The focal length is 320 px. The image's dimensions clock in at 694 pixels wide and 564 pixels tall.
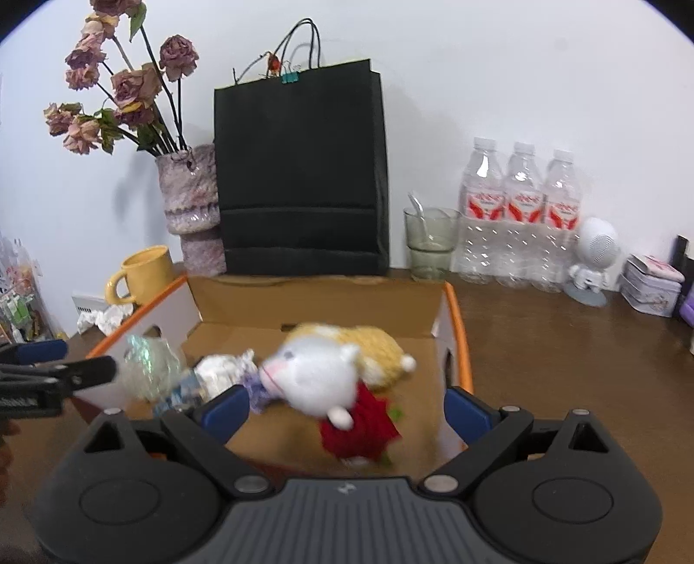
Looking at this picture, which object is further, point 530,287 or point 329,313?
point 530,287

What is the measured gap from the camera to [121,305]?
44.8cm

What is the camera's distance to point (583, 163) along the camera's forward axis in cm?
37.5

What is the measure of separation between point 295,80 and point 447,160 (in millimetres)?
260

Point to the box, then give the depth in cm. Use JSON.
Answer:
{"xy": [459, 347], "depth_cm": 23.4}

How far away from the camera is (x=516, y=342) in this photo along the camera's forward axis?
0.349 metres

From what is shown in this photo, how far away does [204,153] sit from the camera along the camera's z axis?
450 millimetres

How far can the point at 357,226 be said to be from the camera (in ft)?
1.393

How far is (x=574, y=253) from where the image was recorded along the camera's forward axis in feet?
1.372

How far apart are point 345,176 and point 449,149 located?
0.186 meters

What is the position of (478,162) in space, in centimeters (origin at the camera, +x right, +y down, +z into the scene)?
(19.1, -22.0, 40.8)

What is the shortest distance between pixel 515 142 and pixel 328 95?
27.6cm

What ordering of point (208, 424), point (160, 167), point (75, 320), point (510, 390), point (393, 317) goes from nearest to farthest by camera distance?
point (208, 424), point (510, 390), point (393, 317), point (160, 167), point (75, 320)

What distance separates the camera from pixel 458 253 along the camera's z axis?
1.547 ft

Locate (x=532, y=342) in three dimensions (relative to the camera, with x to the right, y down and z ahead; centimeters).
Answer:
(22.5, 3.6, 34.7)

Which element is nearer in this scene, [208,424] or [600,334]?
[208,424]

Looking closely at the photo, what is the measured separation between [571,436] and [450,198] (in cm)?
48.3

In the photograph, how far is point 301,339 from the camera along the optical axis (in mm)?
223
